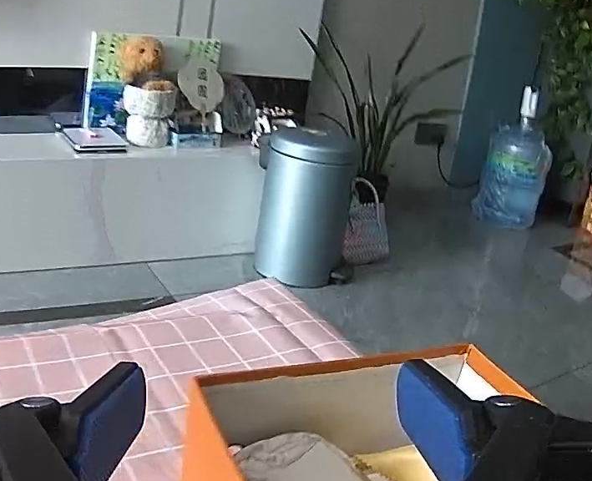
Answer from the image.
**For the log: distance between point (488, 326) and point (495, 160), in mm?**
Looks like 1017 mm.

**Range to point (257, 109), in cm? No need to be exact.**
188 cm or so.

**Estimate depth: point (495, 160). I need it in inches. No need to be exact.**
Point (495, 160) sits about 96 in away.

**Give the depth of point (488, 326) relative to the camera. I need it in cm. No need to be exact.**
It's roughly 163 cm from the lens.

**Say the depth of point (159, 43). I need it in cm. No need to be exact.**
It's roughly 162 cm from the lens.

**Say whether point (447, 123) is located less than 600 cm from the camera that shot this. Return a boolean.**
true

